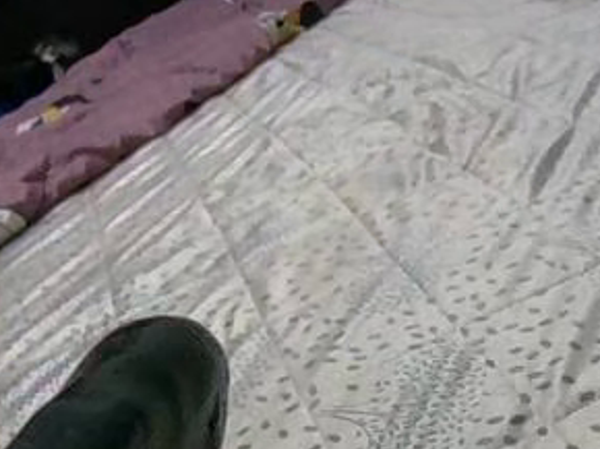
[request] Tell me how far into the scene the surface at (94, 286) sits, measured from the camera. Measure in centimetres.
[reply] 72.8 cm, roughly.
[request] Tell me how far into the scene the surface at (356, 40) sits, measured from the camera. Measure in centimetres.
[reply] 114.7 cm, roughly.
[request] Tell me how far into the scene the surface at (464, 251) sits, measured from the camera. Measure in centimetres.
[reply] 55.3 cm, roughly.
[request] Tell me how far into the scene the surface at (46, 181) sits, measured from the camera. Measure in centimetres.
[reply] 96.7 cm, roughly.
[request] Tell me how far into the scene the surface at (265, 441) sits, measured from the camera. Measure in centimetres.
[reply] 45.4 cm, roughly.
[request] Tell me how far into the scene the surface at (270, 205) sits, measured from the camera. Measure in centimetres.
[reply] 74.3 cm, roughly.
